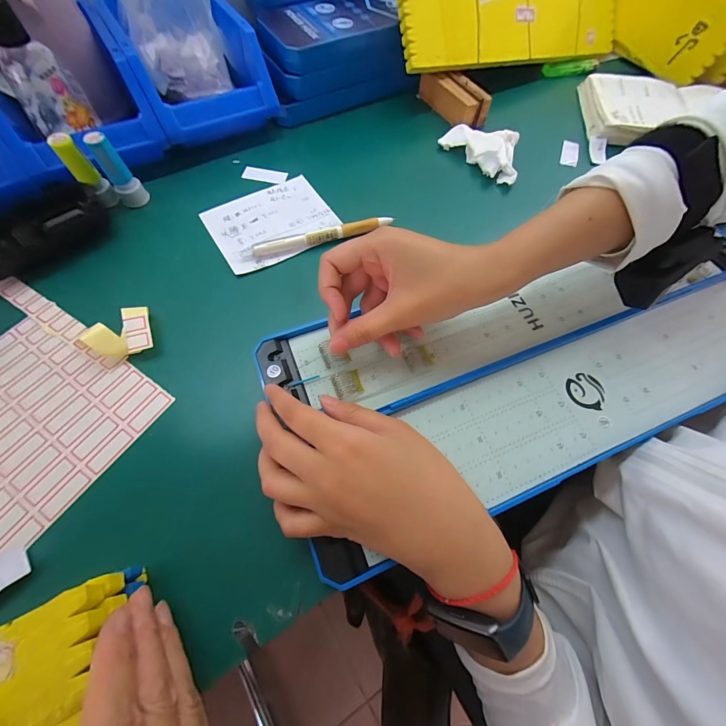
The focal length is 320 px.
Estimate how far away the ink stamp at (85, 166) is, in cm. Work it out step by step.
Edge pixels: (53, 133), (114, 206)
Actual size across the line of sight: about 8.7 cm
Size in the image = sqrt((114 - 53)^2 + (206 - 133)^2) = 95 px
Distance = focal length * actual size / size in the image = 320 * 8.7 / 95 = 29.3 cm
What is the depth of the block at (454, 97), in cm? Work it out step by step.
Edge pixels: (420, 75), (484, 124)
Actual size across the line of sight: about 9.8 cm
Size in the image = sqrt((484 - 420)^2 + (124 - 75)^2) = 81 px
Distance = focal length * actual size / size in the image = 320 * 9.8 / 81 = 38.7 cm
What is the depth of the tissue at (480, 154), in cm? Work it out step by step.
Edge pixels: (437, 140), (518, 140)
Actual size across the line of sight: about 9.1 cm
Size in the image = 518 - 437 = 81 px
Distance = focal length * actual size / size in the image = 320 * 9.1 / 81 = 36.0 cm
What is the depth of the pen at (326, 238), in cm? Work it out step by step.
Edge pixels: (244, 254), (394, 220)
Actual size across the line of sight: about 14.6 cm
Size in the image = sqrt((394 - 244)^2 + (254 - 220)^2) = 154 px
Distance = focal length * actual size / size in the image = 320 * 14.6 / 154 = 30.3 cm
